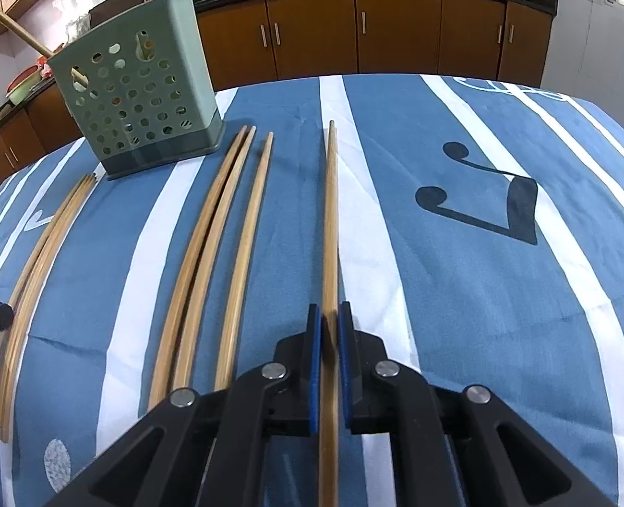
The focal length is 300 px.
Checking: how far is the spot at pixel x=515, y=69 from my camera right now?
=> 1124 millimetres
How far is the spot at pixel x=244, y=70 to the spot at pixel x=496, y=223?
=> 1355 millimetres
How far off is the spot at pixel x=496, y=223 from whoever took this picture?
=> 156 millimetres
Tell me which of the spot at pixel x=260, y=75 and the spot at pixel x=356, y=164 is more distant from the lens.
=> the spot at pixel x=260, y=75
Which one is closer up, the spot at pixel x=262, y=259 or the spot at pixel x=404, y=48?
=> the spot at pixel x=262, y=259
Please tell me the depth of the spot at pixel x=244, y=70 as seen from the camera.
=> 1145 millimetres
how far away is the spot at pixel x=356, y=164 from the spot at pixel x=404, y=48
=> 1334 millimetres
